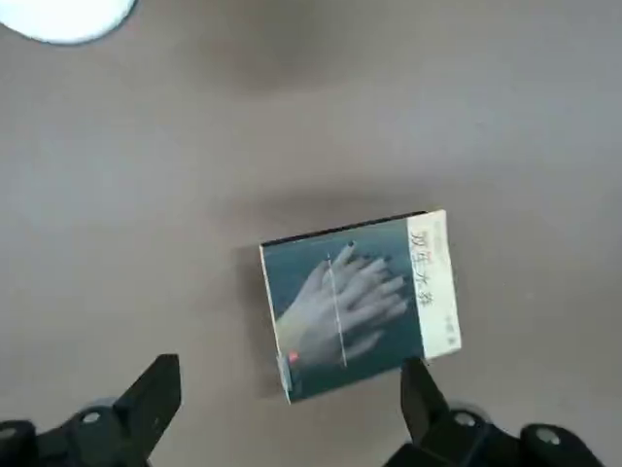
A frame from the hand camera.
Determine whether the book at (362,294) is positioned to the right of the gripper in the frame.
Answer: Yes
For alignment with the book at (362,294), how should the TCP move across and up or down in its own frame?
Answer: Right: 56 millimeters; down: 38 millimeters
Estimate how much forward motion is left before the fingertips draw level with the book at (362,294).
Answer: Approximately 239 millimeters
